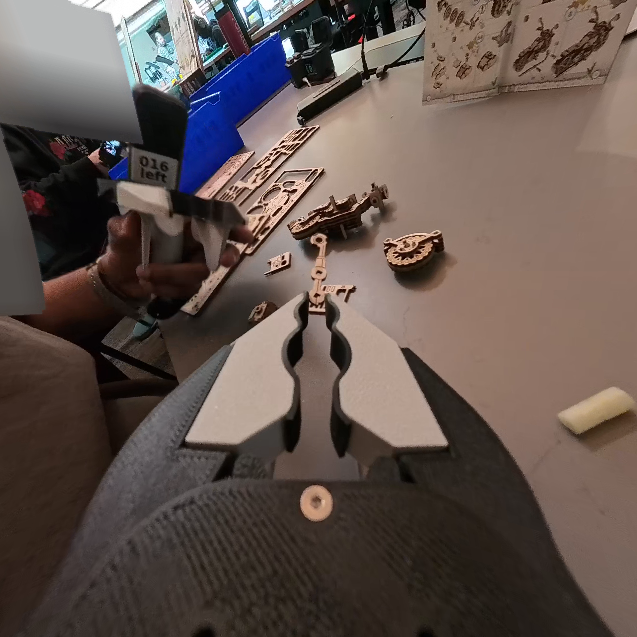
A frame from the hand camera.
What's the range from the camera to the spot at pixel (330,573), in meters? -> 0.042 meters
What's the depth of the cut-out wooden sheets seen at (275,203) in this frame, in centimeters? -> 37.9 centimeters
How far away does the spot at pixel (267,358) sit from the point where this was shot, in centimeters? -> 8.9 centimeters
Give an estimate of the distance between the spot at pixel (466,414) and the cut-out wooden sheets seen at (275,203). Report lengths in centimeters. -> 37.5 centimeters
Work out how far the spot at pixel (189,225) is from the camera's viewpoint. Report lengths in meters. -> 0.257 meters
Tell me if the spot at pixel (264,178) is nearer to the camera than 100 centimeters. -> yep
